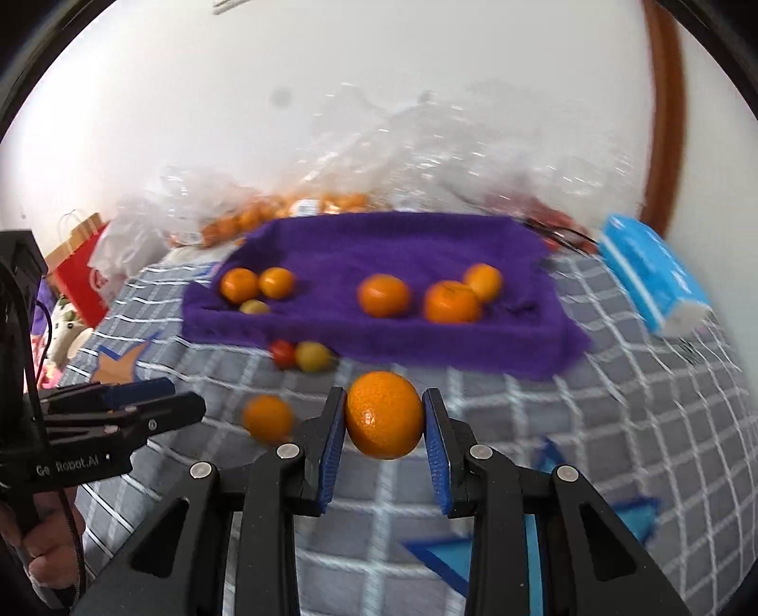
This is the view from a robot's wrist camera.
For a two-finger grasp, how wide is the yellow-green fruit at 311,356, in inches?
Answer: Around 1.2 in.
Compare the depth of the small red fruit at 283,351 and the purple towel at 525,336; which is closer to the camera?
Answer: The purple towel.
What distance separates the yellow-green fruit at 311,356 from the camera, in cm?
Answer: Around 21.6 cm.
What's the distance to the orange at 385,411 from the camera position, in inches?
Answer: Around 4.0 in.
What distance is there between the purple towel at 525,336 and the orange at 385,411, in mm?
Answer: Around 134 mm.
